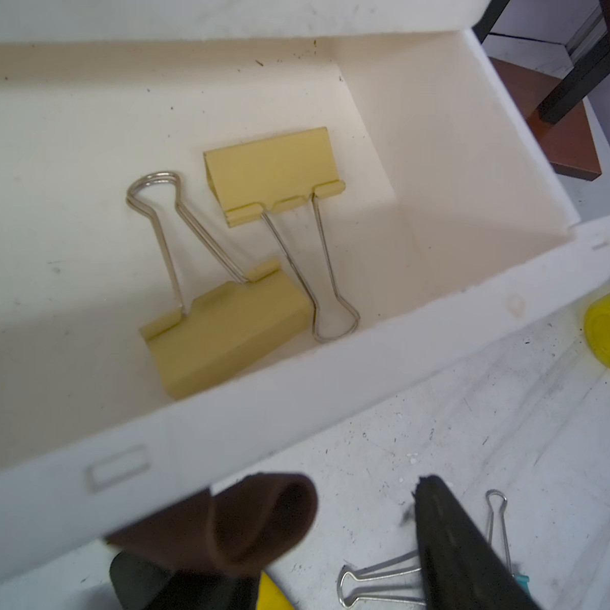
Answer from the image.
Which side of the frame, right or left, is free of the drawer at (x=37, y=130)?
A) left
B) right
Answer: B
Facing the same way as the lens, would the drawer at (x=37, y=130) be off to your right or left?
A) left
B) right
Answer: A
